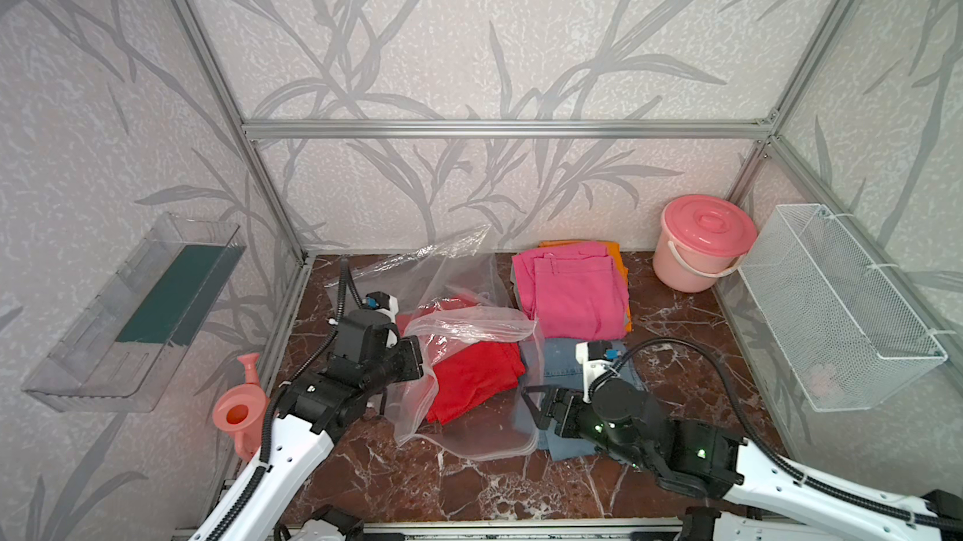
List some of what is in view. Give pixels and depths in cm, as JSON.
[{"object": "pink garment in bag", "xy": [570, 291], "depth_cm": 102.5}, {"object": "orange folded trousers", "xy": [618, 261], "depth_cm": 115.7}, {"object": "pink lidded bucket", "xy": [685, 259], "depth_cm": 102.3}]
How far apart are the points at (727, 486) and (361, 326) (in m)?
0.462
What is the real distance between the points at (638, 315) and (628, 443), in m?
0.626
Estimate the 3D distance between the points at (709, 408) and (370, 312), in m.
0.769
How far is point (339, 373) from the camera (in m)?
0.555
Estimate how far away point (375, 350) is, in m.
0.567
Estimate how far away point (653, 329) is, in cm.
106.1
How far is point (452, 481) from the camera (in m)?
0.841
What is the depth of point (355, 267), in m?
1.203
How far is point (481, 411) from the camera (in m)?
0.929
